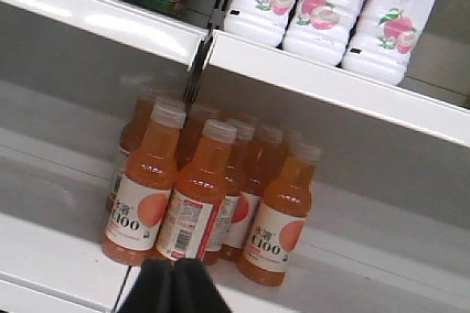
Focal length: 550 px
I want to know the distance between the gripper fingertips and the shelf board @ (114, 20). 39.2 centimetres
